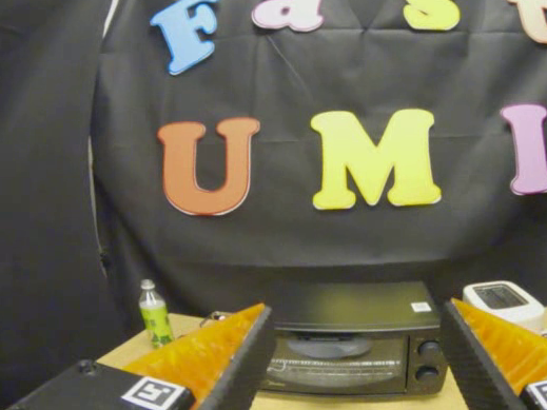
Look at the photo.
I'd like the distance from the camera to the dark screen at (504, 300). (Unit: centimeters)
51.2
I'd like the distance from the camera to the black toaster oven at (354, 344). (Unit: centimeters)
45.4
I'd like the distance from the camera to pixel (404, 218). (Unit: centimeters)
84.5
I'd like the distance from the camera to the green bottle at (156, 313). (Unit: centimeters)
68.8
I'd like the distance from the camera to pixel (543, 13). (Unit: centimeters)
69.1
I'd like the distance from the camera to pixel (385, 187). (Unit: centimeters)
86.7
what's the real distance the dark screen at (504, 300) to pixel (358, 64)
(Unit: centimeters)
82.1
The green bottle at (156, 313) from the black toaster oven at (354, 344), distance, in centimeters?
44.8
